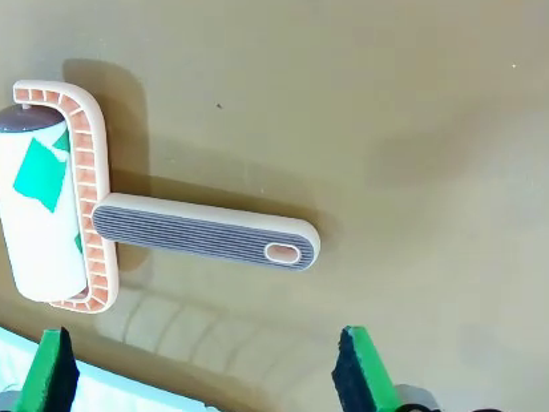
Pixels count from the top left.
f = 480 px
(1) Determine whether point (95, 370) is positioned at a distance of less than 390 millimetres from the camera. Reply YES or NO.
Solution: YES
(2) What's the distance from my viewpoint to point (327, 342)? Write numbers in words.
Solution: two hundred sixty-four millimetres
(3) In this photo, does point (254, 141) lie less than 110 millimetres from the point the shot was taken from? Reply YES or NO.
Solution: NO
(4) For this image, is point (545, 310) less than 100 millimetres away from the camera? Reply YES or NO.
Solution: NO
(5) the depth at point (144, 130)? Write numbers in words.
Solution: two hundred twenty-eight millimetres
(6) Using depth, how far is point (95, 370) from point (259, 335)? Write numbers in words.
Solution: one hundred thirty-one millimetres
(7) Checking: how far is point (395, 351) from my camera right now? Write numbers in words.
Solution: two hundred fifty-six millimetres
(8) Tell me the distance from the viewpoint to point (259, 335). Write numbers in words.
Solution: two hundred seventy-five millimetres
